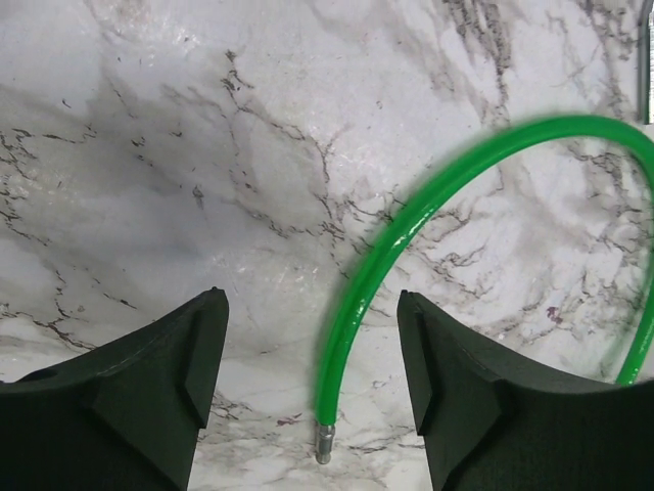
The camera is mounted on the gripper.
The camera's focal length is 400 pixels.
relative depth the point at (544, 360) wrt the point at (606, 46): 0.090 m
the point at (231, 149) depth from viewpoint: 0.160 m
the point at (240, 192) observed depth: 0.167 m
deeper of the point at (169, 45) and the point at (332, 460): the point at (332, 460)
sensor-to-point at (258, 315) distance: 0.192 m
Euclidean the point at (332, 460)–the point at (231, 149): 0.202 m
